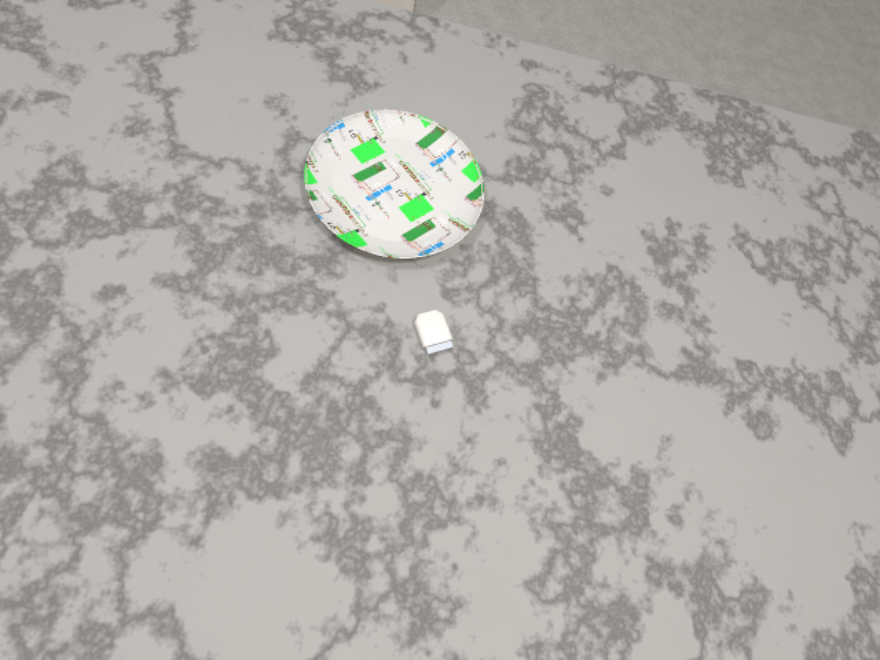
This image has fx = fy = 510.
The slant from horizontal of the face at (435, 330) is 0°.
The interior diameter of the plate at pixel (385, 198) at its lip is 0.193m.
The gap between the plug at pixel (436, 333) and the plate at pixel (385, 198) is 0.058m.
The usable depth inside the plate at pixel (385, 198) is 0.014m.
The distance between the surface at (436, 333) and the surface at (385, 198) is 0.168m.
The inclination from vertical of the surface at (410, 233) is 90°.
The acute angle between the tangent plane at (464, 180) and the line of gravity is 69°.
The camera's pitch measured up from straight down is 24°.
